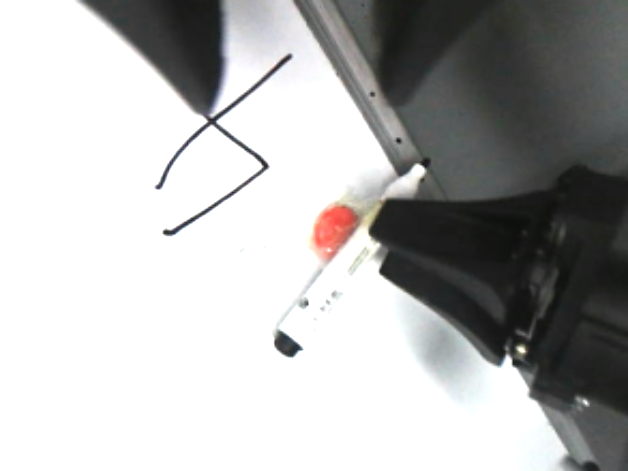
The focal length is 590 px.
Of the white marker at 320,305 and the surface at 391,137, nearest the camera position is the white marker at 320,305.
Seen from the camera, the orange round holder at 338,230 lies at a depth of 30 cm.
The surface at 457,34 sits 9 cm from the camera.
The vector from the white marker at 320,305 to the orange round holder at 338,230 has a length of 4 cm.
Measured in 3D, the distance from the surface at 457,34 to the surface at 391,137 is 25 cm.
